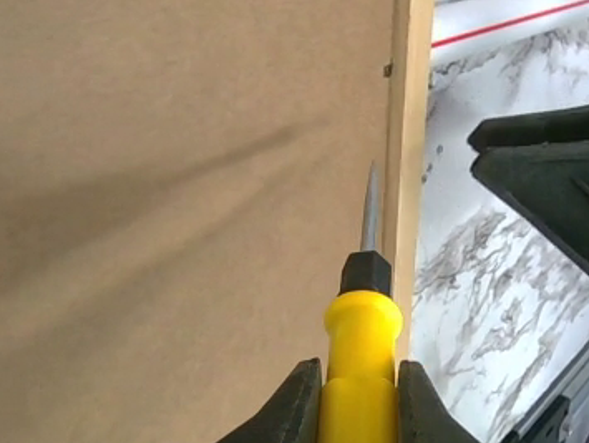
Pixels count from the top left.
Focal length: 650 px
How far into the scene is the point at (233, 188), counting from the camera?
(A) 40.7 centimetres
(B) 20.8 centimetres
B
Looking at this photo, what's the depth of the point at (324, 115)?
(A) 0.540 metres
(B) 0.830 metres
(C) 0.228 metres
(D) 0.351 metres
C
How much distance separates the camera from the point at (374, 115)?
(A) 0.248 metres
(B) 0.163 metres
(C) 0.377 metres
A
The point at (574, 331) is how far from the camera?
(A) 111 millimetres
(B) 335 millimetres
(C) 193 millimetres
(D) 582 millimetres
D
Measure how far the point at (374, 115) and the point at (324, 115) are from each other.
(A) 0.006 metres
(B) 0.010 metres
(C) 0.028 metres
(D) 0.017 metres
C
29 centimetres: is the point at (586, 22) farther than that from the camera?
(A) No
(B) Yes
B
